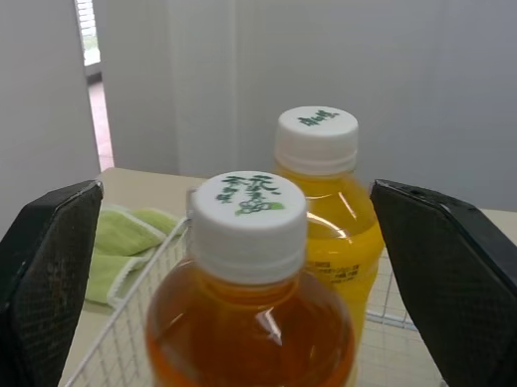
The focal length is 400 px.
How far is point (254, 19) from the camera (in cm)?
85.5
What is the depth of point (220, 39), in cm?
87.7
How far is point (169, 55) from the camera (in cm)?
83.0
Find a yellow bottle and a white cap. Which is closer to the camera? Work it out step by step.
Yellow bottle: at (316, 136), depth: about 13.4 cm
White cap: at (247, 213), depth: about 9.0 cm
Comparison: 9.0 < 13.4
Answer: white cap
